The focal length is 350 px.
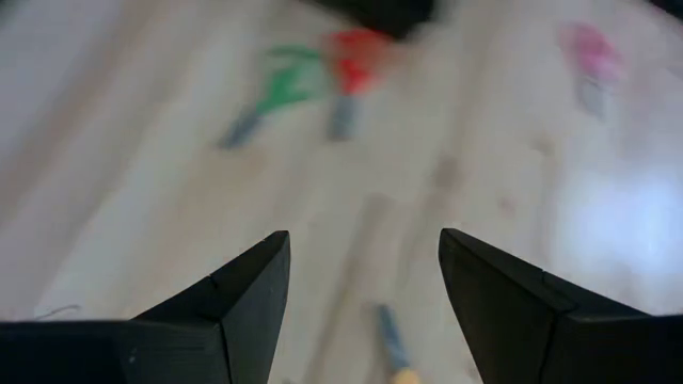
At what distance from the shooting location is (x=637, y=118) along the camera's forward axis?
1.299 feet

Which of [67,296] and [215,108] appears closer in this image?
[67,296]

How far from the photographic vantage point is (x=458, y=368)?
10.62 inches

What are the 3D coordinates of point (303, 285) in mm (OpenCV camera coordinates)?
(-27, 72, 261)

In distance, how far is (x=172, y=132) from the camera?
270mm

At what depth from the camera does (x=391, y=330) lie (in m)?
0.263

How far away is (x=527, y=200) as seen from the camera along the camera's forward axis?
32.9cm

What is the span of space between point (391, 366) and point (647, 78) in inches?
18.14

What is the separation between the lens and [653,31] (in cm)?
44.9

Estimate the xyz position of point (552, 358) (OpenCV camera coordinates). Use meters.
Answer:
(0.037, 0.029, 0.059)

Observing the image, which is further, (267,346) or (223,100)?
(223,100)

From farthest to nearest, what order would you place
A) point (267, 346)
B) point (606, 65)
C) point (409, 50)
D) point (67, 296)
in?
point (606, 65)
point (409, 50)
point (67, 296)
point (267, 346)

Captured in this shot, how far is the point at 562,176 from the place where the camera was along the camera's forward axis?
1.140ft

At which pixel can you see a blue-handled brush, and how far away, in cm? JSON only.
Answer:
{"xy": [390, 340], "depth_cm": 26.1}

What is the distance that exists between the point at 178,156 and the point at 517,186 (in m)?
0.301

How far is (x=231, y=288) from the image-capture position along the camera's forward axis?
0.068 meters

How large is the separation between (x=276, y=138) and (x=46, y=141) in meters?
0.164

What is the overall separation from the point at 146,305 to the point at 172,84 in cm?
17.0
